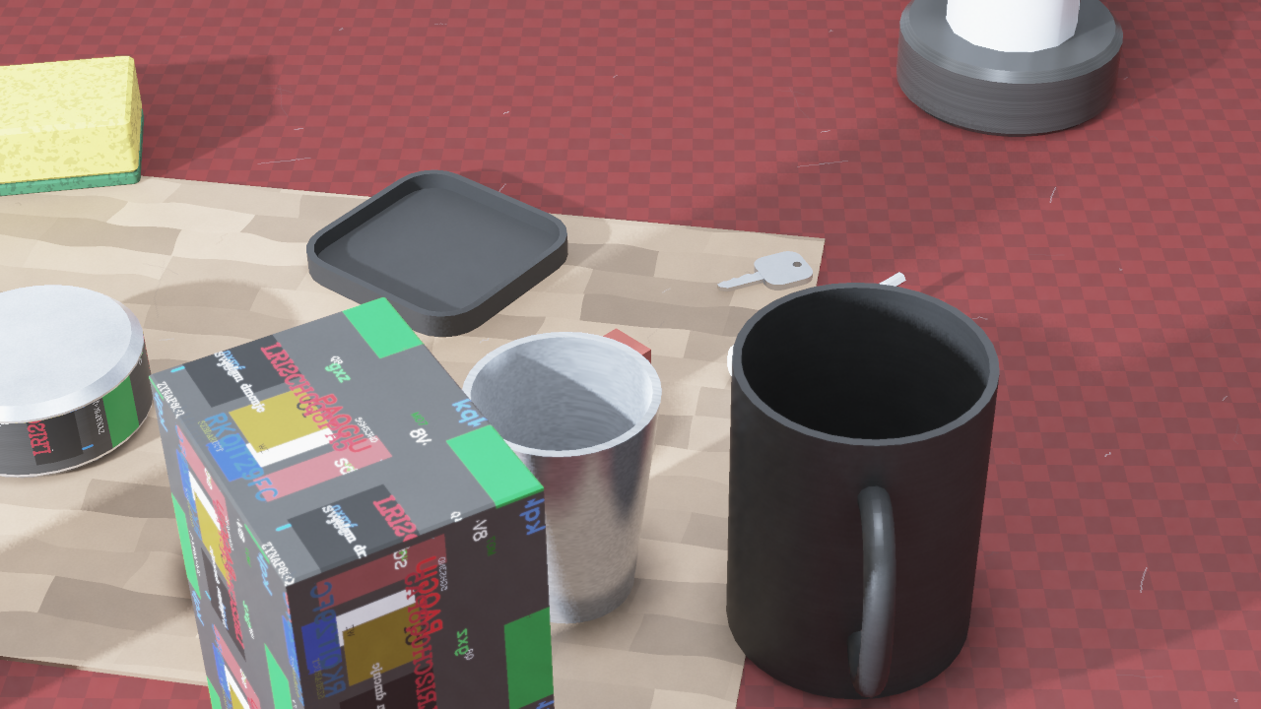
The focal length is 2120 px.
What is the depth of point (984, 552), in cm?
77.0
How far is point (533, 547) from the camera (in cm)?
55.1
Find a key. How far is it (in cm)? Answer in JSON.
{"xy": [773, 273], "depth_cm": 90.1}
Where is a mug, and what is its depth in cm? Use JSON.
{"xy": [857, 486], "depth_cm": 65.4}
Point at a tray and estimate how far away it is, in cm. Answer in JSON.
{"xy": [438, 251], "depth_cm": 91.7}
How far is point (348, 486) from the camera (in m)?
0.54
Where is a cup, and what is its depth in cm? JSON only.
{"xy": [584, 484], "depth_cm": 69.2}
